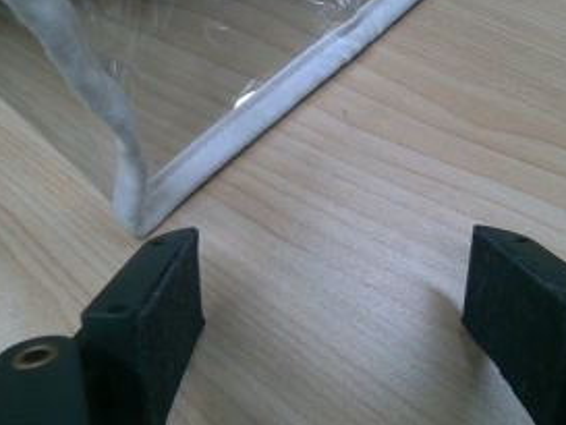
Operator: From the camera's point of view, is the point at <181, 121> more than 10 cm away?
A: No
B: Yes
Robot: B
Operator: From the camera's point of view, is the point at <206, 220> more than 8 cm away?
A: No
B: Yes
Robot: B
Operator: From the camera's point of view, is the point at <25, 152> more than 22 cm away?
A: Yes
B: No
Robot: B
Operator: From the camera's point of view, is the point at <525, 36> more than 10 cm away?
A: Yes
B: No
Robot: A
